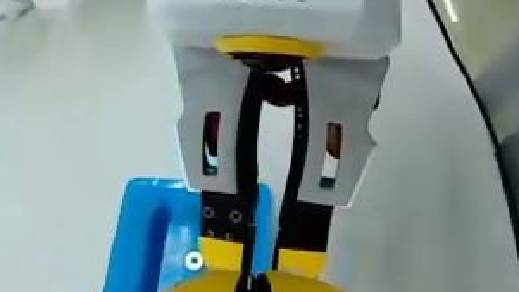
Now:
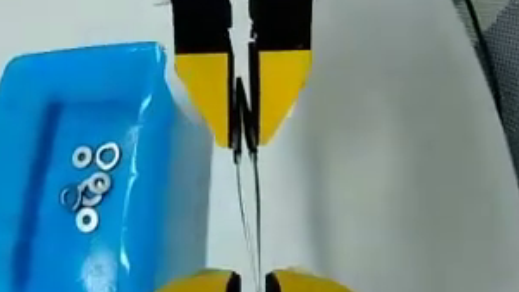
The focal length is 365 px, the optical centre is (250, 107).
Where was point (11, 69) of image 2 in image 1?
[130, 189]
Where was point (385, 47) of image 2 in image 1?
[426, 172]
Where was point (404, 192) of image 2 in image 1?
[433, 287]
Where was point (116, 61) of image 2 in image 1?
hidden
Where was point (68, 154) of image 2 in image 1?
[177, 255]
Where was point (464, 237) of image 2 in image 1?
out of view
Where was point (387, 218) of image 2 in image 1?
out of view
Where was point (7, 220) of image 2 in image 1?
out of view
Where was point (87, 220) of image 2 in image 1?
out of view
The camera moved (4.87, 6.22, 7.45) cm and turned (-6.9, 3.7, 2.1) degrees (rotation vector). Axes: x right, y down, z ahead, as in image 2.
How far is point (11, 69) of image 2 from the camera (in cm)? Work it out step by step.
Same point in image 1: (130, 189)
Lens distortion: too large to triangulate
Estimated depth: about 21.1 cm
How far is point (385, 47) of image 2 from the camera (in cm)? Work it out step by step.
Same point in image 1: (426, 172)
Lens distortion: too large to triangulate
Estimated depth: about 26.0 cm
